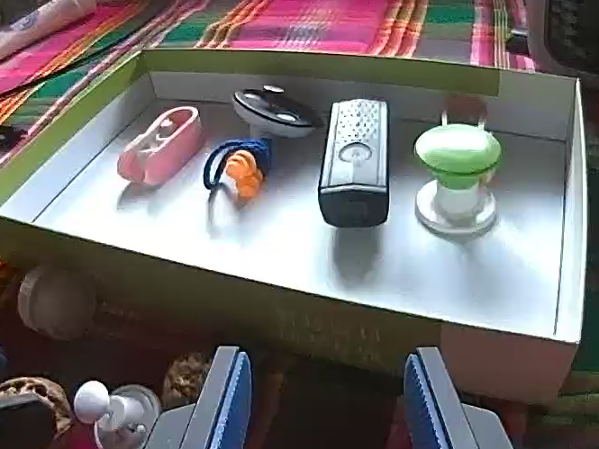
Which direction, left or right from the camera's perspective, does the pink clip @ (x=153, y=158) travel if someone pushes it directly away from the black remote @ (x=353, y=191)?
Answer: Left
From the camera's viewpoint, should the black remote @ (x=353, y=191) be moved left or right to close the sideways gap to the pink clip @ (x=153, y=158)?
Answer: Left
